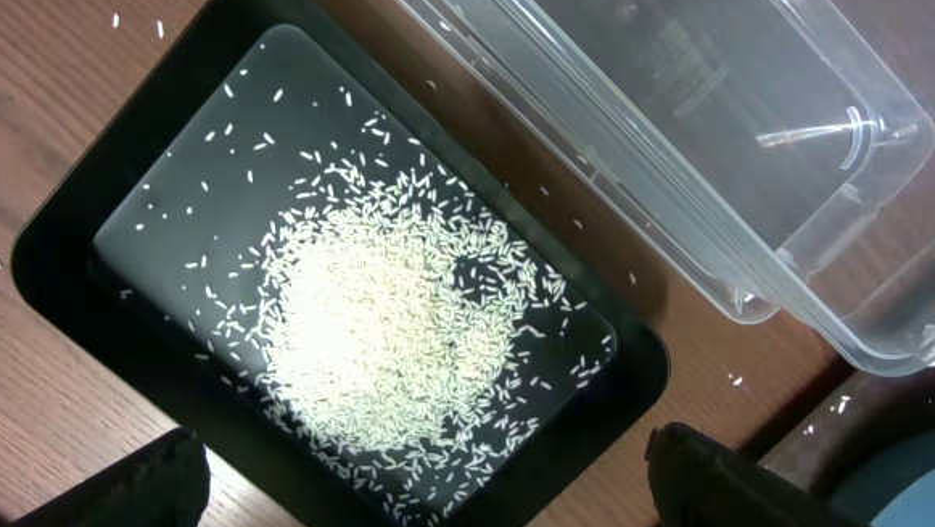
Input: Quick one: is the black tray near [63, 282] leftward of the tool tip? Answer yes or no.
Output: yes
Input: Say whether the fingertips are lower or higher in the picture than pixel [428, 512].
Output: higher
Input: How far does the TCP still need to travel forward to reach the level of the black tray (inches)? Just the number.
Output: 6.1
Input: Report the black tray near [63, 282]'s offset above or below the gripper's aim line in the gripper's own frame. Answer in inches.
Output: down 1.8
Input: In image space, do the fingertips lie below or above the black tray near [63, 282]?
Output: below
